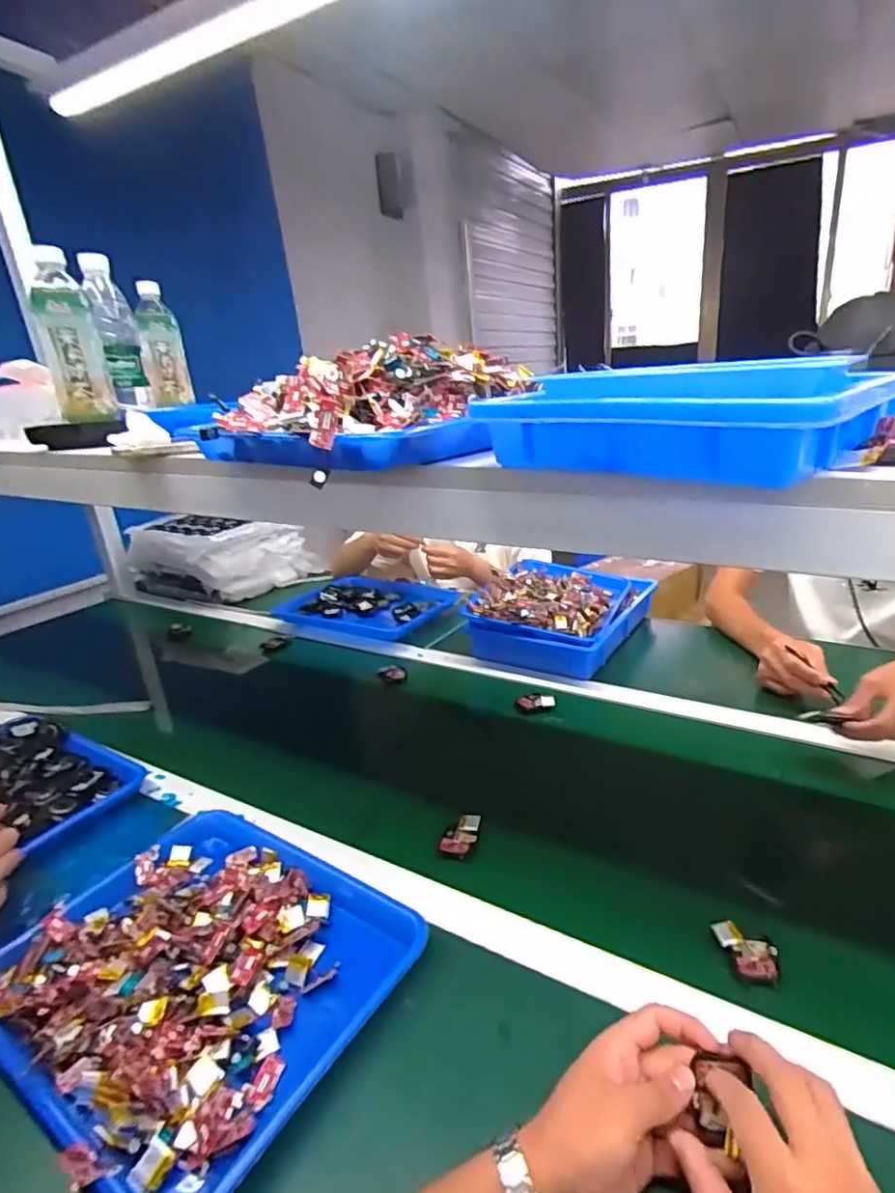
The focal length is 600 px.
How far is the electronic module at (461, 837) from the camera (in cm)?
66.1
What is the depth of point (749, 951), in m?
0.502
